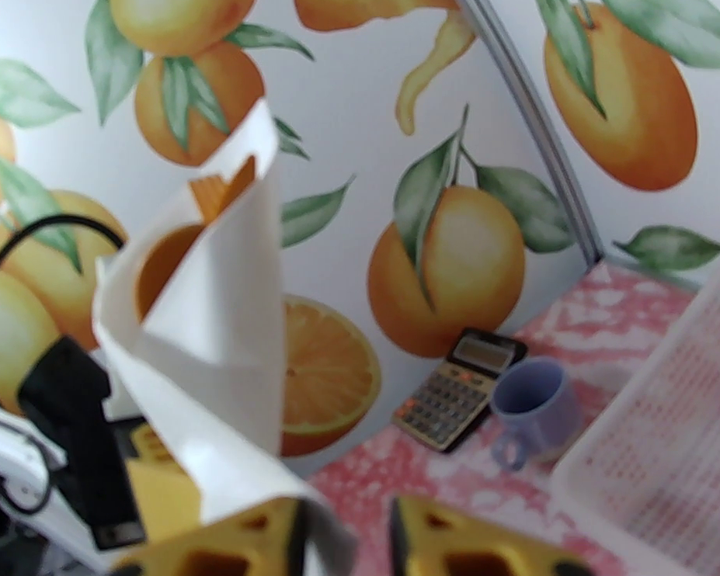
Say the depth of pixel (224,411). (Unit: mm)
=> 131
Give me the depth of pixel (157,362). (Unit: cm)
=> 13.5
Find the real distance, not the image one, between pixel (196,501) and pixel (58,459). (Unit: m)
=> 0.272
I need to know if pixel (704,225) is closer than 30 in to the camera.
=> Yes.
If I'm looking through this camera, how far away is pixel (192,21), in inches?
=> 24.3
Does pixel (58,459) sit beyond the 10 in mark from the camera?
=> Yes.
